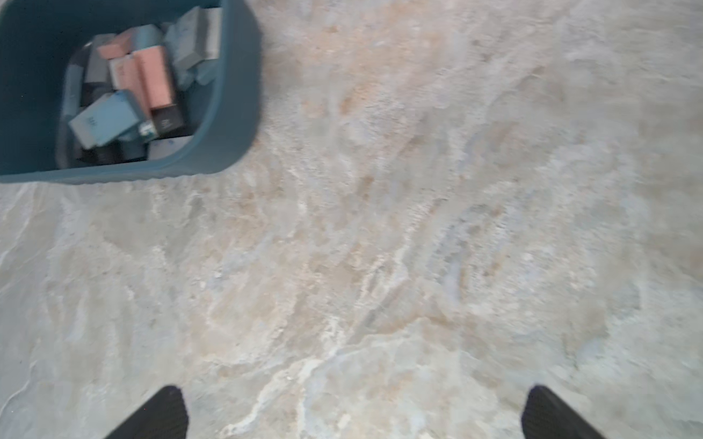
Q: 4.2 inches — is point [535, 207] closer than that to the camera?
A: No
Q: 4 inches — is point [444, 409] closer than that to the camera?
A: No
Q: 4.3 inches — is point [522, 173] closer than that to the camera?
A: No
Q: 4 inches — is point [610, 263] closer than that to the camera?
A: No
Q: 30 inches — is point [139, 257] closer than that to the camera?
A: Yes
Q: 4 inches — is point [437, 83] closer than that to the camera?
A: No
